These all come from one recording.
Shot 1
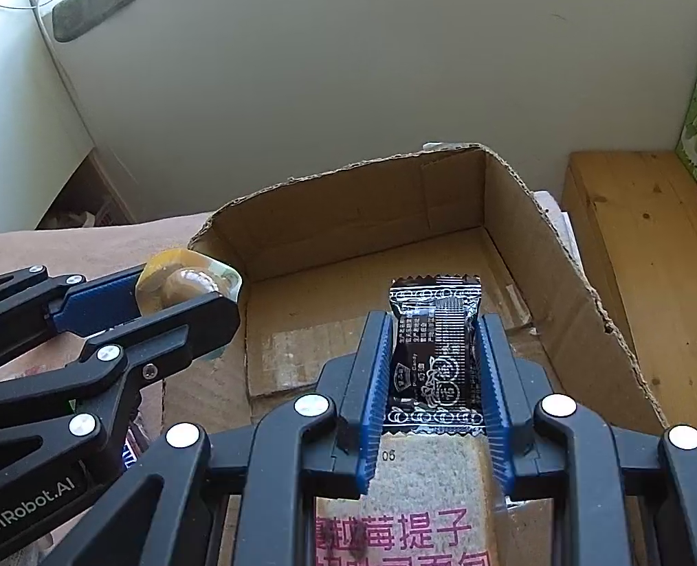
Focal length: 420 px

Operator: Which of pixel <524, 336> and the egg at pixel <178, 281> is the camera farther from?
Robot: pixel <524, 336>
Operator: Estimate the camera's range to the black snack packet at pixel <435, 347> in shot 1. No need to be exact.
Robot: 11 centimeters
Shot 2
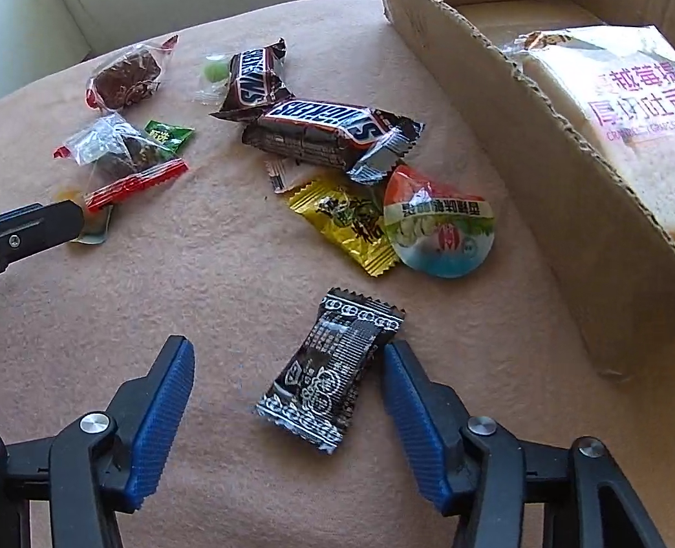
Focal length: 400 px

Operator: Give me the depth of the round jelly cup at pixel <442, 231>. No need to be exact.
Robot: 13 centimeters
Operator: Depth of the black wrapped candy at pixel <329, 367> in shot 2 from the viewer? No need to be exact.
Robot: 12 centimeters
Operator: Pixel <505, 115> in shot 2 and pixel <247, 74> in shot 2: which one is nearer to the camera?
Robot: pixel <505, 115> in shot 2
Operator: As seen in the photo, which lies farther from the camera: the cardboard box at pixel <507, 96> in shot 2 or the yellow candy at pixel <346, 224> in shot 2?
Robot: the yellow candy
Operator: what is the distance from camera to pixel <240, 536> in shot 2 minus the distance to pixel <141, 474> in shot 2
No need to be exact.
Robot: 4 centimeters
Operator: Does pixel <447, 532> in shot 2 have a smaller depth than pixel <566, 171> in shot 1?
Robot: yes
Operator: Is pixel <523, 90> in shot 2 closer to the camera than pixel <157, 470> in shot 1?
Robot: no
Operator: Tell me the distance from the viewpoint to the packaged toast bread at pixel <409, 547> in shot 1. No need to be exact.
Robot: 12 centimeters
